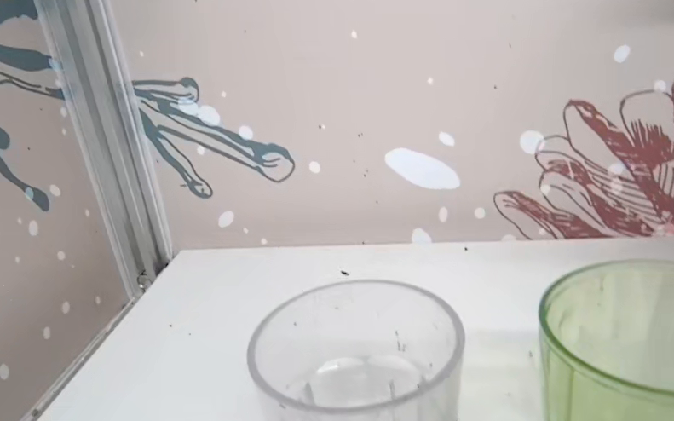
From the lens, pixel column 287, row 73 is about 502 mm away.
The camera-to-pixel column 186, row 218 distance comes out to 561 mm.
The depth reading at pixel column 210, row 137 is 531 mm.
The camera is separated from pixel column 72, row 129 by 501 mm.
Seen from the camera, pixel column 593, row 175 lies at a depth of 487 mm.
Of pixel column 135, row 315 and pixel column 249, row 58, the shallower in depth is pixel column 135, row 315.
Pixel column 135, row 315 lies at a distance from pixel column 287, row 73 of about 225 mm.
